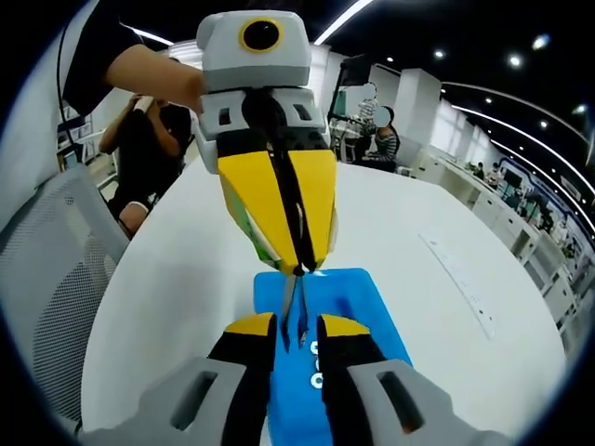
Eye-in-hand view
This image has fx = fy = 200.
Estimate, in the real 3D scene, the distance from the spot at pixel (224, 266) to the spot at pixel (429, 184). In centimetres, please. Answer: 101.7 centimeters.
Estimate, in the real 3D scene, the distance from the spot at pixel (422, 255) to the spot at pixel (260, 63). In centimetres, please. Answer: 39.4 centimeters.
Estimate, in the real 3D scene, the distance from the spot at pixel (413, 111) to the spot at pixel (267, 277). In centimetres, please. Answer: 428.2 centimeters.
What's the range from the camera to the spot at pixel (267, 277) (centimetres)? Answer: 17.7 centimeters.
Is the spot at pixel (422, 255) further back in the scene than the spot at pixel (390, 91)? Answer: No.
